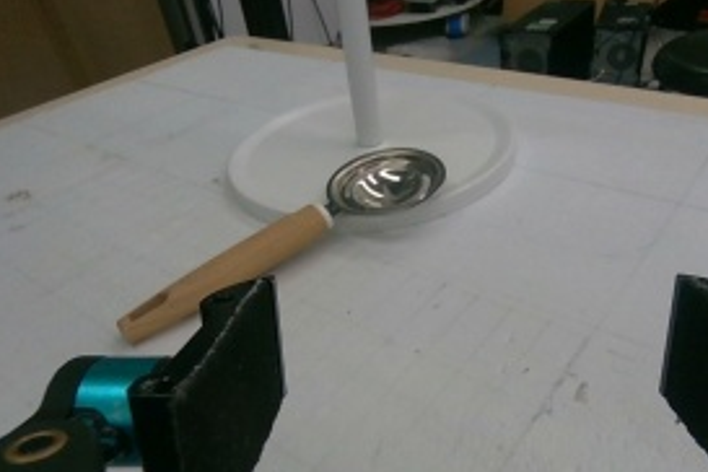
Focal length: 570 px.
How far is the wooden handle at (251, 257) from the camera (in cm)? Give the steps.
Real size ≈ 12.0 cm
Edge pixels: (122, 331), (327, 214)
Apparent size = sqrt((327 - 122)^2 + (331 - 214)^2) = 236 px
Depth = focal length * real size / apparent size = 570 * 12.0 / 236 = 29.0 cm
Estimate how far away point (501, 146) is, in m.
0.391
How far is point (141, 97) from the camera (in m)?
0.584
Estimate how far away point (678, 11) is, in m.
2.152
